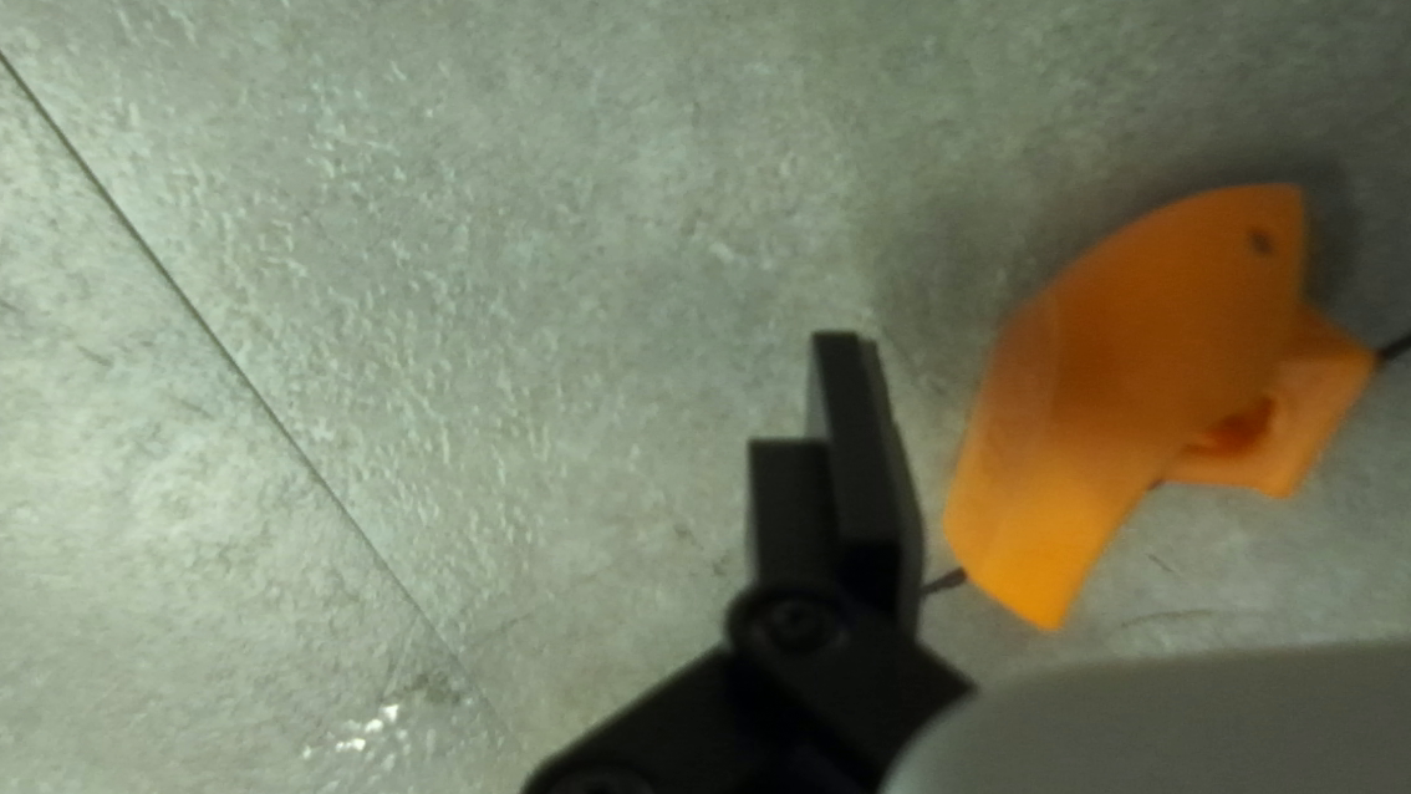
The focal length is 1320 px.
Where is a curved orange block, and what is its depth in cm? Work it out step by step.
Position in the image: (1093, 383)
Edges: (944, 509), (1308, 302)
Apparent size = √((1308 − 944)² + (509 − 302)²) = 419 px
Real size ≈ 5.1 cm
Depth = focal length × real size ÷ apparent size = 1320 × 5.1 ÷ 419 = 16.1 cm
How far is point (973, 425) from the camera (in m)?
0.172
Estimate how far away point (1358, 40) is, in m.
0.166
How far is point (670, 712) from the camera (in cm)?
10.5
